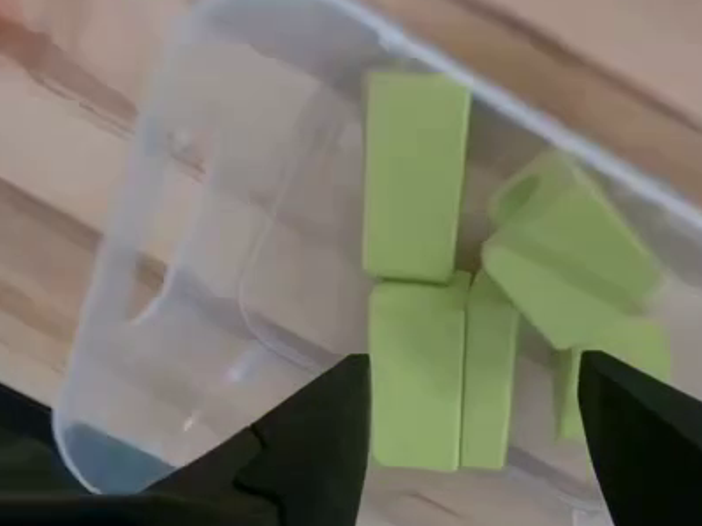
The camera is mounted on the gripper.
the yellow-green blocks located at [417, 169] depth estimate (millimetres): 169
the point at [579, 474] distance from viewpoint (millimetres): 214
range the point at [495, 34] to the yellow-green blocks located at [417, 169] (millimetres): 47
